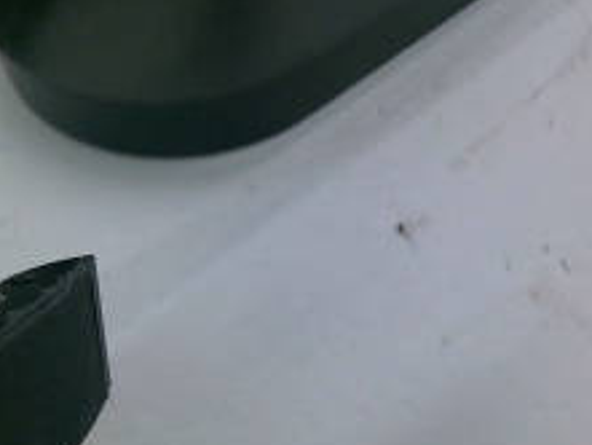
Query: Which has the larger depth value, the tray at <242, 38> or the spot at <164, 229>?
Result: the tray at <242, 38>
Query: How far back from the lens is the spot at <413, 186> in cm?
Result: 22.0 cm
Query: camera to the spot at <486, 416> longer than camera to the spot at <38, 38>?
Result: nope
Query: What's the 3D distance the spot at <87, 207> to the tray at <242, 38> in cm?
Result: 10.5 cm
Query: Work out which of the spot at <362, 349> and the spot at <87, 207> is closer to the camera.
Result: the spot at <362, 349>
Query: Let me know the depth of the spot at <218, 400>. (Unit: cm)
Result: 17.4 cm
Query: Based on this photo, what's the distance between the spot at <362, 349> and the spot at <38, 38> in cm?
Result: 19.3 cm
